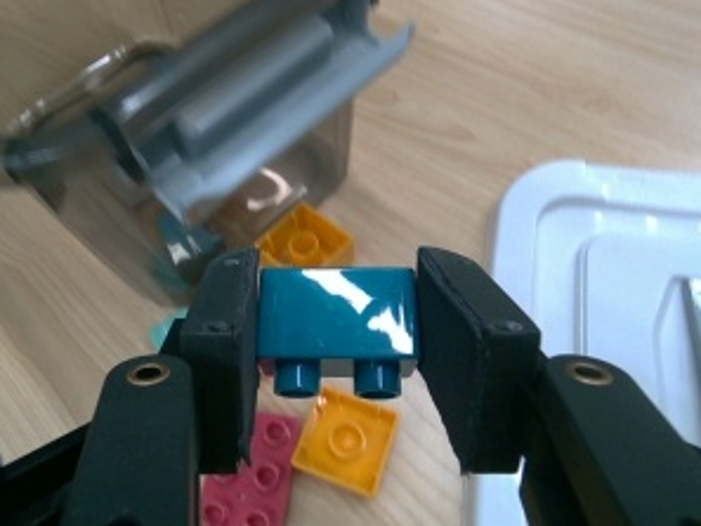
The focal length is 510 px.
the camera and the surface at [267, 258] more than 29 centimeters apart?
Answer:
no
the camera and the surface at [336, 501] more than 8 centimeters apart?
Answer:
yes
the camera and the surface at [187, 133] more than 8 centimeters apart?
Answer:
yes
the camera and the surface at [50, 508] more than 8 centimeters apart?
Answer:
no
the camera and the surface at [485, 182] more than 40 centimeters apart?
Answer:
no
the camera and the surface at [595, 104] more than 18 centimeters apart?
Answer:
yes
